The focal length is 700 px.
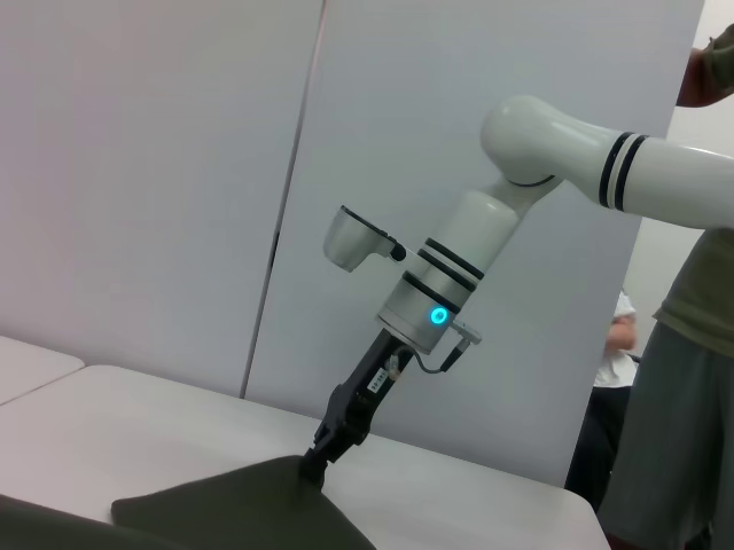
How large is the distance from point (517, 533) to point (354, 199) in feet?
1.24

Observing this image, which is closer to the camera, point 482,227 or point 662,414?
point 482,227

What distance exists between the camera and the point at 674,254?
73.36 inches

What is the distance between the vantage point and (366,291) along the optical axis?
79.1 centimetres

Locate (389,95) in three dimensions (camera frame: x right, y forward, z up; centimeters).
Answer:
(3.3, 75.6, 19.9)

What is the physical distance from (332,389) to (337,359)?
1.41 inches

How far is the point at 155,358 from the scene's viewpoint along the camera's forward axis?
83.0cm

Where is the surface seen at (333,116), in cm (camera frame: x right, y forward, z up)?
(-2.8, 76.6, 17.9)

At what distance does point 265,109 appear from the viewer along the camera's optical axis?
774 mm

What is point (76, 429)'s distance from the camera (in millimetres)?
644

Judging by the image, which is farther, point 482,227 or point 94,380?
point 94,380

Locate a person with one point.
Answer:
(671, 343)

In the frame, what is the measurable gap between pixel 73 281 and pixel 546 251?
0.55m

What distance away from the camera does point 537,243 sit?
761 mm

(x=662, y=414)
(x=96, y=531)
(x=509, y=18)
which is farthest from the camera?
(x=662, y=414)

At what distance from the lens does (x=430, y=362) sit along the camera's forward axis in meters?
0.79

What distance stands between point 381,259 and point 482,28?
266 mm

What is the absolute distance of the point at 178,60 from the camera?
2.554 ft
